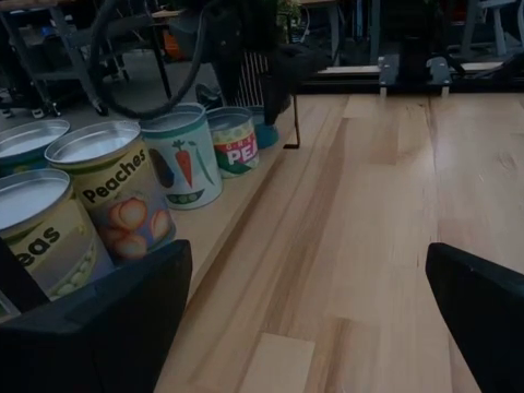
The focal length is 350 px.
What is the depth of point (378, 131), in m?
0.542
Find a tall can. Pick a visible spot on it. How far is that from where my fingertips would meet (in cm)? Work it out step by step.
Where the fingertips would meet: at (317, 261), depth: about 11.0 cm
Tall can: at (230, 121), depth: about 37.4 cm
Ahead = object depth - fingertip depth = 37.4 - 11.0 = 26.4 cm
Right of the fingertips: about -6.7 cm
Down from the fingertips: about -10.2 cm
Total distance = sqrt(ahead^2 + right^2 + down^2) = sqrt(26.4^2 + (-6.7)^2 + (-10.2)^2) = 29.1 cm
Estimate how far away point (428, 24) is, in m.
0.577
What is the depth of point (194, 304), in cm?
30.6
